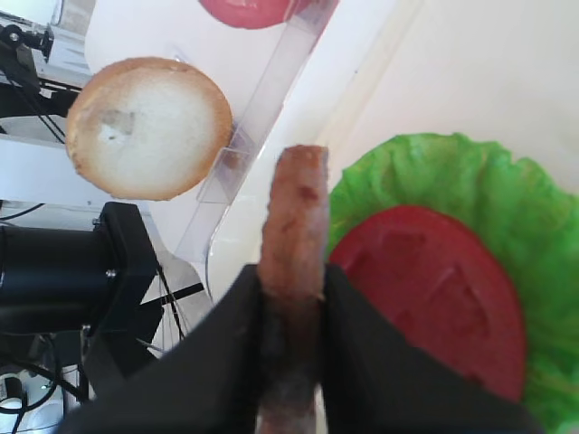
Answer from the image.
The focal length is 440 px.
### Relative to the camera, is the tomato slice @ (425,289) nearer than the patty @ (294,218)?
no

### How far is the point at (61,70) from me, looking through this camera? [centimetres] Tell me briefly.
From where the picture was taken, the point at (61,70) is about 111.4 cm away.

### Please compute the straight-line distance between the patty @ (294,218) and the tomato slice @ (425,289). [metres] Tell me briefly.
The distance of the patty @ (294,218) from the tomato slice @ (425,289) is about 0.067 m.

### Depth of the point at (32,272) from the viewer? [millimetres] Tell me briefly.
The point at (32,272) lies at roughly 372 mm from the camera.

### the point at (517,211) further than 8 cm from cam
yes

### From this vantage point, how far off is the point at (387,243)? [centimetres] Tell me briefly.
The camera is separated from the point at (387,243) by 16.2 cm.

